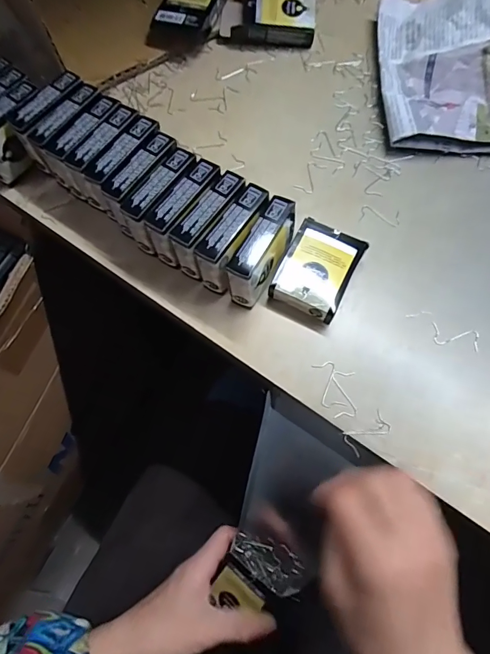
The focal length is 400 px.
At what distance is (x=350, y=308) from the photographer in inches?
13.02

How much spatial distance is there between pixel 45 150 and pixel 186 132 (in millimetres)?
133

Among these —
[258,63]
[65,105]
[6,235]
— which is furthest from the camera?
[6,235]

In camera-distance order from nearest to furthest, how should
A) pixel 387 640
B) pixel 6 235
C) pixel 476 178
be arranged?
pixel 387 640
pixel 476 178
pixel 6 235

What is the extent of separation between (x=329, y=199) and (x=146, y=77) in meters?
0.23

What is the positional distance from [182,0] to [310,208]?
0.860 ft

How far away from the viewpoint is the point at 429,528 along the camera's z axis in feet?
0.81

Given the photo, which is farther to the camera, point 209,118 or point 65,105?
point 209,118

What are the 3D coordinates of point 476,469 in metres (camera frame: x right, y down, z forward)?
(0.166, 0.102, 0.288)

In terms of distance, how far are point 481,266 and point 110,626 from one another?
0.42 m

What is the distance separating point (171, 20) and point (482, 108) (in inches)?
12.65

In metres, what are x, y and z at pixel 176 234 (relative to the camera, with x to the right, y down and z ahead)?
(-0.049, -0.067, 0.291)

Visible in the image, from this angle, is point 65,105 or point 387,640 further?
point 65,105

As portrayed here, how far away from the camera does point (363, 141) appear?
1.276ft

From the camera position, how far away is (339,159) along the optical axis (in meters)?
0.38

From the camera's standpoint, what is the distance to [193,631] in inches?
12.23

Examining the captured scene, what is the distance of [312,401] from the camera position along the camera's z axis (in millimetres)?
305

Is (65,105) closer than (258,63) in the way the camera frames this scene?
Yes

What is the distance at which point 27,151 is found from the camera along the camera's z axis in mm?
352

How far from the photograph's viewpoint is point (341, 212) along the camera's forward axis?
0.36 metres

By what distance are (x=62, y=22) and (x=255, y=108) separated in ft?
0.76

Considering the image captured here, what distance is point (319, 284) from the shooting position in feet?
1.04

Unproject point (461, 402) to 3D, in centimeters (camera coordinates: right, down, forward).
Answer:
(16.3, 5.7, 30.3)
